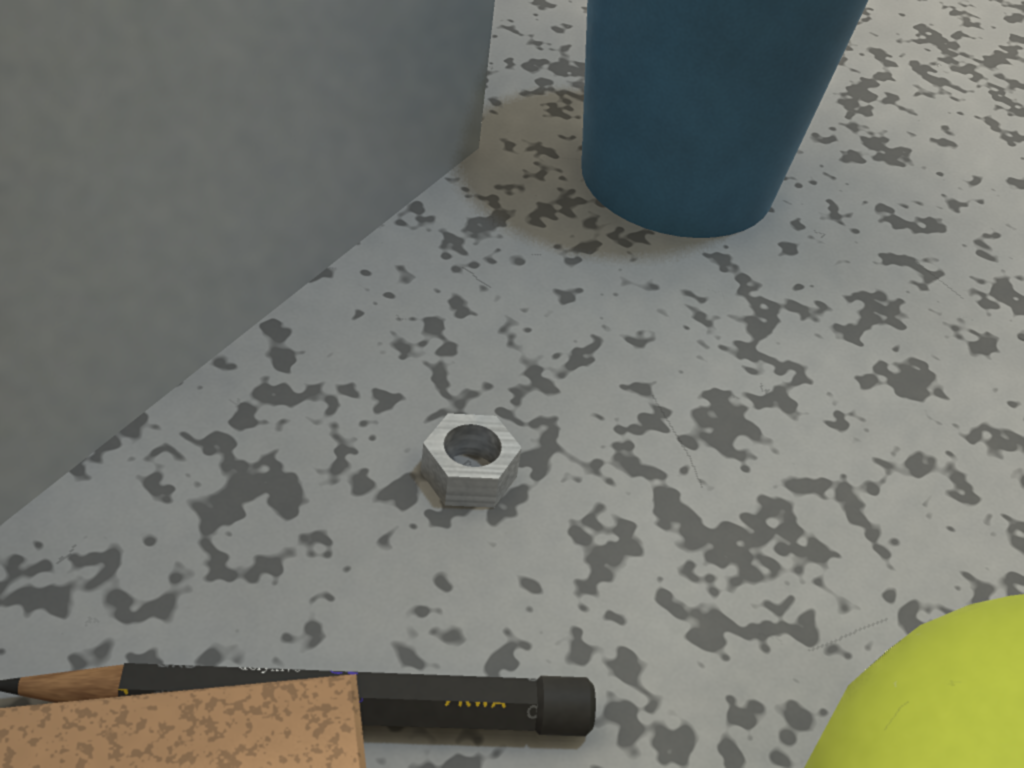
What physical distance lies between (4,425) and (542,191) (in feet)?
0.484

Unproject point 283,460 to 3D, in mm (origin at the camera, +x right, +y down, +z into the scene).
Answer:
(-43, 15, 238)

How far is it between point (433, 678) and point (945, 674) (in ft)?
0.264

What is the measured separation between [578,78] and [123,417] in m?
0.173

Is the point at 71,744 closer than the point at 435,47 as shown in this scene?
Yes

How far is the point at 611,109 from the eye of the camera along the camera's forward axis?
288 millimetres

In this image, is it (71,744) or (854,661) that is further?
(854,661)

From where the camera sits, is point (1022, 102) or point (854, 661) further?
point (1022, 102)

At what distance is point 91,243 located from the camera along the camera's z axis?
207 millimetres

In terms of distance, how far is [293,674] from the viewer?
195 mm

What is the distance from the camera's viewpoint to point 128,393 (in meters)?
0.235

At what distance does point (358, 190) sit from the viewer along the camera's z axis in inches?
10.89

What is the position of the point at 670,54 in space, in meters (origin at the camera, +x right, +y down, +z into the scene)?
(0.034, -0.070, 0.266)

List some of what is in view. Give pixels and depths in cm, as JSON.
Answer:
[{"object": "nut", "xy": [471, 442], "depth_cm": 24.1}]

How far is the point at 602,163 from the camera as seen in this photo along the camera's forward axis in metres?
0.301

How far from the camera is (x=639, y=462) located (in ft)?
0.812

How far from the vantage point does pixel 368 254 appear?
28.5 centimetres

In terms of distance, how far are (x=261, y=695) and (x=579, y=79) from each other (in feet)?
0.810
